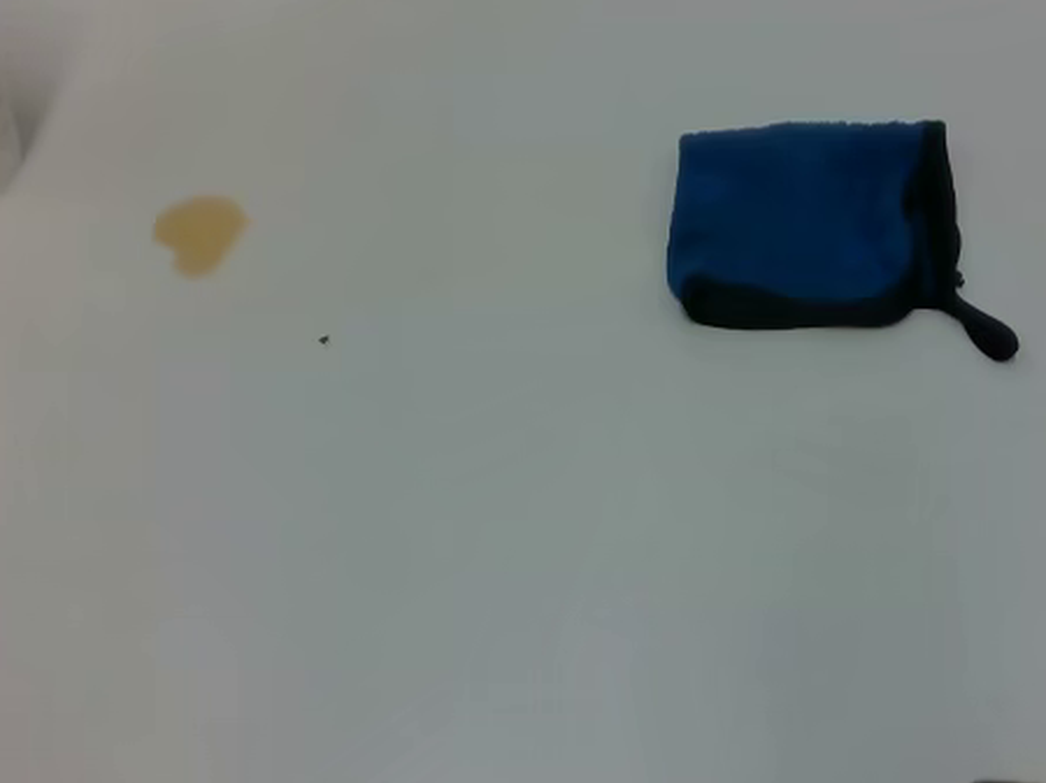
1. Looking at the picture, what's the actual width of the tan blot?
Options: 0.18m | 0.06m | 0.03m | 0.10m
0.03m
